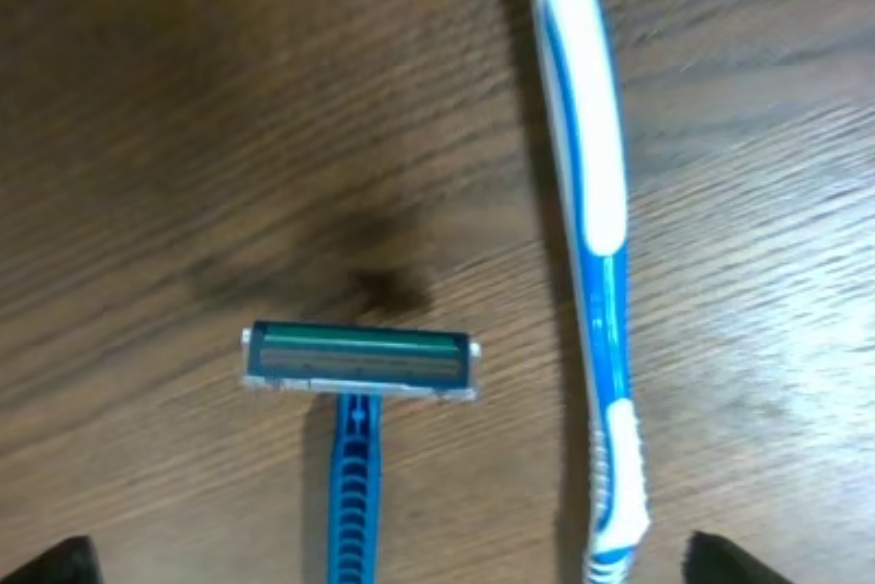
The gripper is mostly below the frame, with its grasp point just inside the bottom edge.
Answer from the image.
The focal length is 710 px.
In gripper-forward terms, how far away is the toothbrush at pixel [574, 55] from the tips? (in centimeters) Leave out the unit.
4.2
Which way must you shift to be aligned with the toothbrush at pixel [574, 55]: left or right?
right
